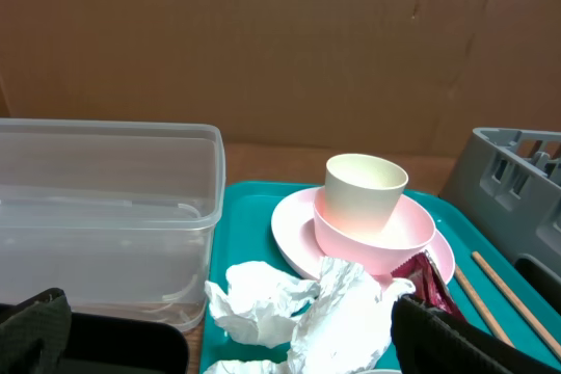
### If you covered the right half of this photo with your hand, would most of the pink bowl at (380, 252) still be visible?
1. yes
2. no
2

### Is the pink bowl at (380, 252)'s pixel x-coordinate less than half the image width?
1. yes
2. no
2

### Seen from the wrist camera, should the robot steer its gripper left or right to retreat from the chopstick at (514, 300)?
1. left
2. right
1

